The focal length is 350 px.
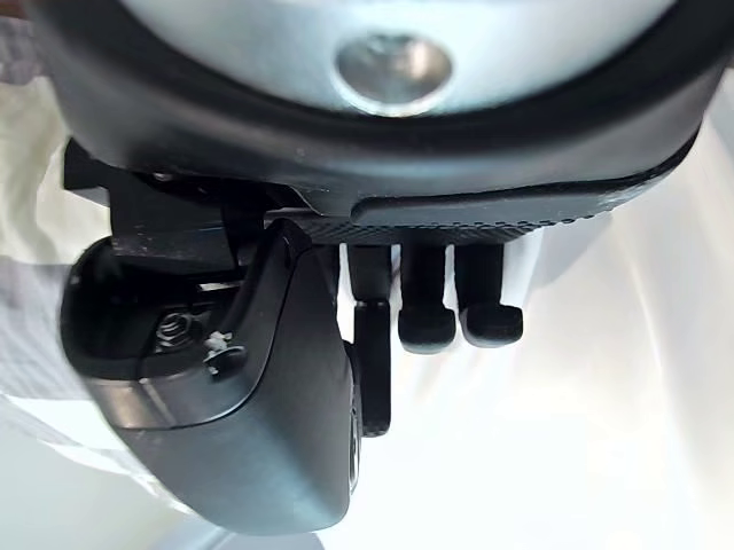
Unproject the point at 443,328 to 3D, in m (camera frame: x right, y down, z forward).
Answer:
(0.024, 0.017, 0.122)

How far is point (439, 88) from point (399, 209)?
2.2 centimetres

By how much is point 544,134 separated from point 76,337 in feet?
0.23

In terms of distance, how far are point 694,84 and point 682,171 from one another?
3.60 inches

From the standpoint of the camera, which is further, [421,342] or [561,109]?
[421,342]

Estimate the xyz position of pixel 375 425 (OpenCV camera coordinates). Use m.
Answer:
(0.001, 0.057, 0.136)

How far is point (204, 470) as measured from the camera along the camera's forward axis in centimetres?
5.5

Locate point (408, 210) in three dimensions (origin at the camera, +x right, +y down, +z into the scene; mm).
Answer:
(6, -13, 64)

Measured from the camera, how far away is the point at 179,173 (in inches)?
2.25

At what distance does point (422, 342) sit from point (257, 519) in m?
0.07

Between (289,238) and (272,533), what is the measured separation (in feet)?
0.20

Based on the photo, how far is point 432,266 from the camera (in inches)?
4.94

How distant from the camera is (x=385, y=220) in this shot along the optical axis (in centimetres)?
6.9

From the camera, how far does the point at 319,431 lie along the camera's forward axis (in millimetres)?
67

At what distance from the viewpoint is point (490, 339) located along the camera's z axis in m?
0.12

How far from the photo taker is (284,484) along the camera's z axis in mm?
63

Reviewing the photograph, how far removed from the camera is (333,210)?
0.224ft

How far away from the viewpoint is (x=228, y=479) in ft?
0.19

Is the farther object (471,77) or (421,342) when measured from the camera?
(421,342)

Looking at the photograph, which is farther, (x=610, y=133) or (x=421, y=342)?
(x=421, y=342)
